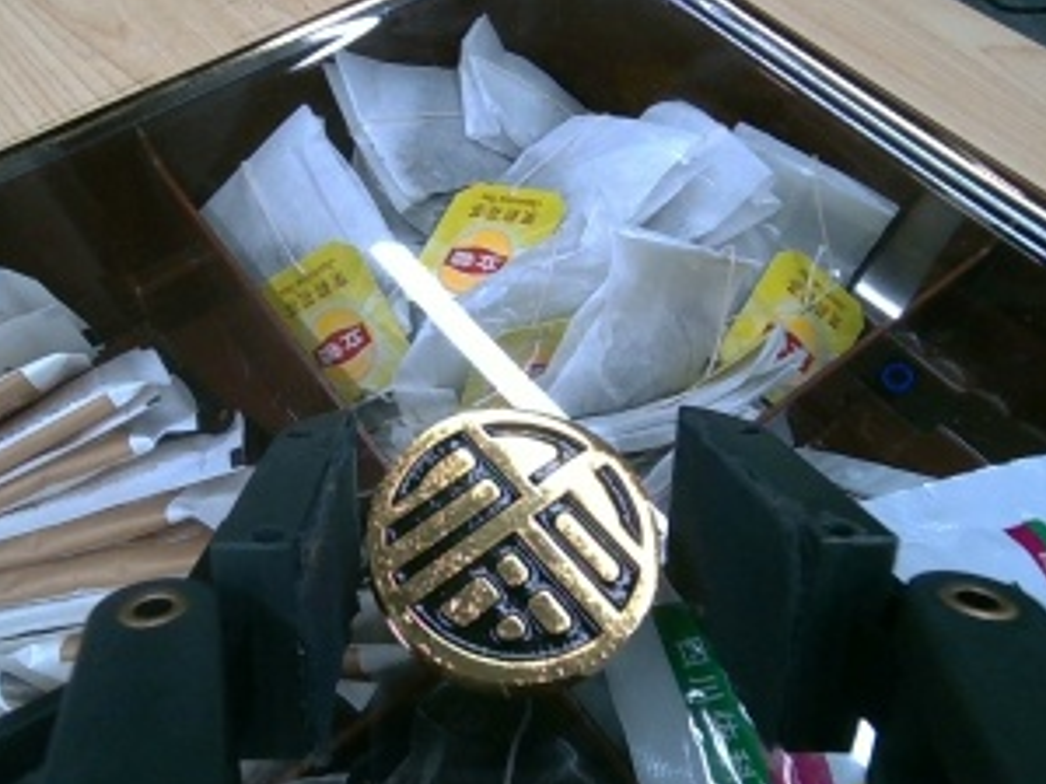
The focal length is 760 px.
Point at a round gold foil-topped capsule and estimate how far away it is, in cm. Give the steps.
Pixel: (509, 544)
Endpoints: (369, 549), (655, 549)
Size in the image = 655 - 369 = 286 px
Actual size ≈ 2.8 cm
Distance = focal length · actual size / size in the image = 760 · 2.8 / 286 = 7.4 cm
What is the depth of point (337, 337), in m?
0.161
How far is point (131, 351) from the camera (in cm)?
17.5
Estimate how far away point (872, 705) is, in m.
0.070
